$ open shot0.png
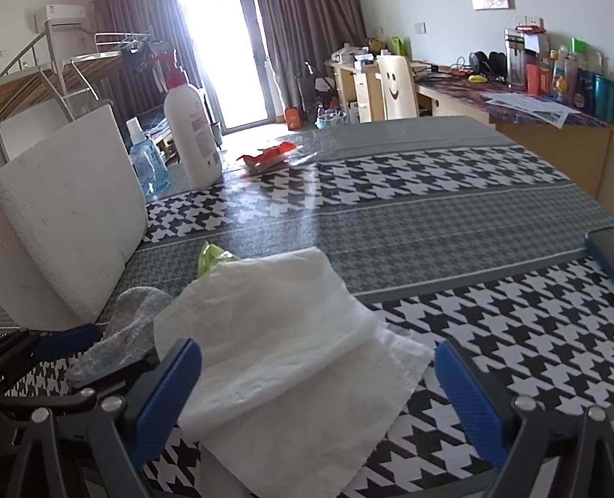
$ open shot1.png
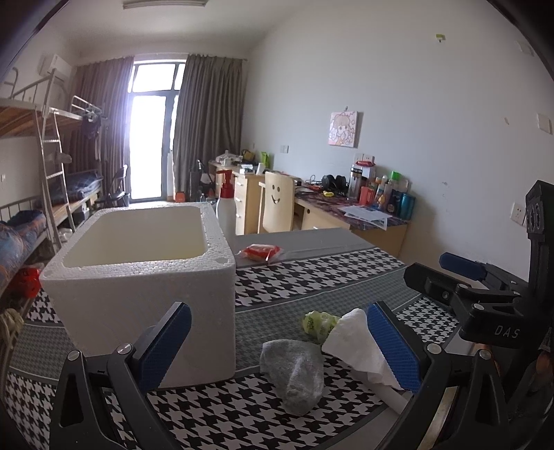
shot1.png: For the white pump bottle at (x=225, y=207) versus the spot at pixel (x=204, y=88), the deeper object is the spot at pixel (x=204, y=88).
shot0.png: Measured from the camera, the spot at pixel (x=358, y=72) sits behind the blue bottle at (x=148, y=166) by 46.7 inches.
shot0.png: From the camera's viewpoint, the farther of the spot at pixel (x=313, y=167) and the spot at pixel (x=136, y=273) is the spot at pixel (x=313, y=167).
